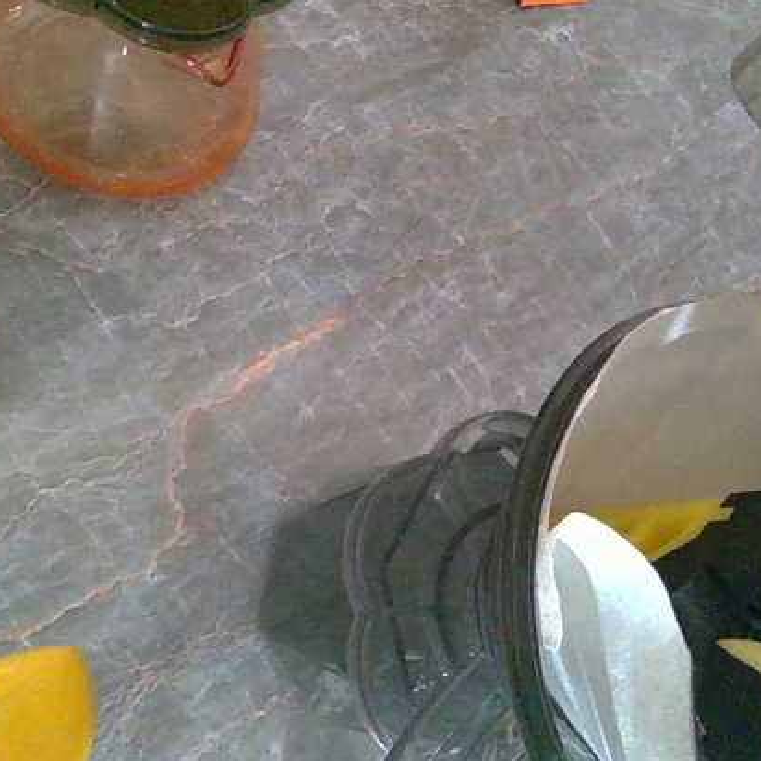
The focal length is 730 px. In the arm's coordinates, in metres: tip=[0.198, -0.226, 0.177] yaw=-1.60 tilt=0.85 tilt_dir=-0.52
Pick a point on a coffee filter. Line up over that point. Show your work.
Coffee filter: at (625, 669)
Spot straight below the gripper: (162, 645)
Error right in the picture ≈ 0.027 m
Error up in the picture ≈ 0.001 m
Picture right, in the arm's axes = (cos(yaw), sin(yaw)) = (cos(-1.60), sin(-1.60)) = (-0.029, -1.000)
Picture up, in the arm's axes = (-sin(yaw), cos(yaw)) = (1.000, -0.029)
Move = error right × picture right + error up × picture up = 0.027 × (-0.029, -1.000) + 0.001 × (1.000, -0.029) = (0.000, -0.027) m
New position = tip + move = (0.198, -0.226) + (0.000, -0.027) = (0.198, -0.253) m
Distance to move = √(0.000² + (-0.027)²) = 0.027 m
Lined up to begin with (within 0.02 m)? 0.027 ≥ 0.02, so no
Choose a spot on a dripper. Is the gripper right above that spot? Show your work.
Dripper: at (422, 595)
Spot straight below the gripper: (162, 645)
Error right in the picture ≈ 0.043 m
Error up in the picture ≈ 0.012 m
Picture right, in the arm's axes = (cos(yaw), sin(yaw)) = (cos(-1.60), sin(-1.60)) = (-0.029, -1.000)
Picture up, in the arm's axes = (-sin(yaw), cos(yaw)) = (1.000, -0.029)
Move = error right × picture right + error up × picture up = 0.043 × (-0.029, -1.000) + 0.012 × (1.000, -0.029) = (0.011, -0.043) m
New position = tip + move = (0.198, -0.226) + (0.011, -0.043) = (0.209, -0.269) m
Distance to move = √(0.011² + (-0.043)²) = 0.044 m
Lined up (within 0.02 m)? 0.044 ≥ 0.02, so no
